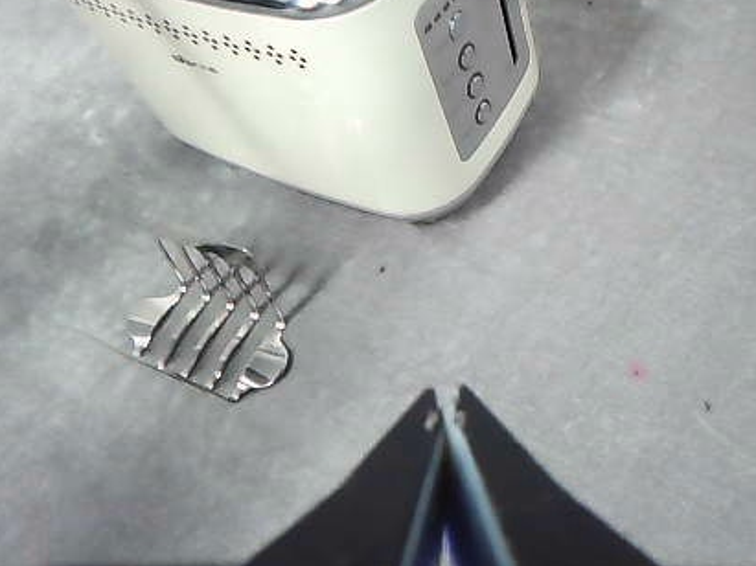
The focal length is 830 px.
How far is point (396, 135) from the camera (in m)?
0.411
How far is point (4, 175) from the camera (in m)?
0.597
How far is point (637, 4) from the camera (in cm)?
54.5
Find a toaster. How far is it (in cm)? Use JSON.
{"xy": [352, 63], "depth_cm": 37.0}
